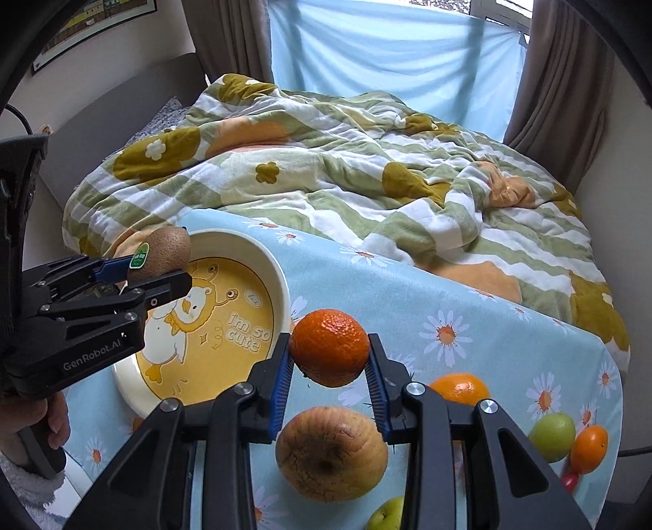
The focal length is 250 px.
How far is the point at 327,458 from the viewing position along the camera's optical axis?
11.6 cm

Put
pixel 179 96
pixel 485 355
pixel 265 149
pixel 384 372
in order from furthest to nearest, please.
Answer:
1. pixel 179 96
2. pixel 265 149
3. pixel 485 355
4. pixel 384 372

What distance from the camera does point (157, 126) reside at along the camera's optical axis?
2.590 feet

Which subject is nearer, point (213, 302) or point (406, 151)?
point (213, 302)

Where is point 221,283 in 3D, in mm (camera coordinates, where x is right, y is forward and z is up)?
(-107, 240, -5)

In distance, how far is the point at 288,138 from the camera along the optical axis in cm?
69.3

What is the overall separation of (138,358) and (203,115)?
36.37 inches

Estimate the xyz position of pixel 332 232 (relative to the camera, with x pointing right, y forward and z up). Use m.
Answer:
(0.012, 0.472, 0.087)

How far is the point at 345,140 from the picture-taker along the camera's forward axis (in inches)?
26.57

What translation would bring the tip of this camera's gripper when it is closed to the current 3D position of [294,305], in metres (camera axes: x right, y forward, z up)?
(-0.032, 0.104, 0.012)

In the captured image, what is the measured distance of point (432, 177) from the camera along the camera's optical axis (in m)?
0.613

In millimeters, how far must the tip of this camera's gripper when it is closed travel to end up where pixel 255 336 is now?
103

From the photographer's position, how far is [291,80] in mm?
1105

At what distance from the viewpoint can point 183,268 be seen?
0.511 ft

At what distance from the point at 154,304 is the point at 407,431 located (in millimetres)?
143

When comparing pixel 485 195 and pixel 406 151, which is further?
pixel 406 151

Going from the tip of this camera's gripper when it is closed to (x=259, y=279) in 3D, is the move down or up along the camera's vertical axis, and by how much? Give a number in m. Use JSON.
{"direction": "up", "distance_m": 0.035}

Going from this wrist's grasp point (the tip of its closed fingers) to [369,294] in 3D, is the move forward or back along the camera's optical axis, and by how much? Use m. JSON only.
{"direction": "forward", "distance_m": 0.107}

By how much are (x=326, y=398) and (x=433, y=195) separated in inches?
20.15

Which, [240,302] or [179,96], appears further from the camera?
[179,96]

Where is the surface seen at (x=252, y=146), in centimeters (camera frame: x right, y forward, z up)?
(-21.8, 64.7, 39.1)

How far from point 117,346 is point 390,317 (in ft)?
0.685

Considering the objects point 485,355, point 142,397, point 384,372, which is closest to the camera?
point 384,372

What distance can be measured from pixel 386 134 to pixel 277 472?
949 millimetres

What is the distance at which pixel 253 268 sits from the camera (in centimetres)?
23.9

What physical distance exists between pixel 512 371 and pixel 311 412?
19.8 centimetres

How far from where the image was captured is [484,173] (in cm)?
55.1
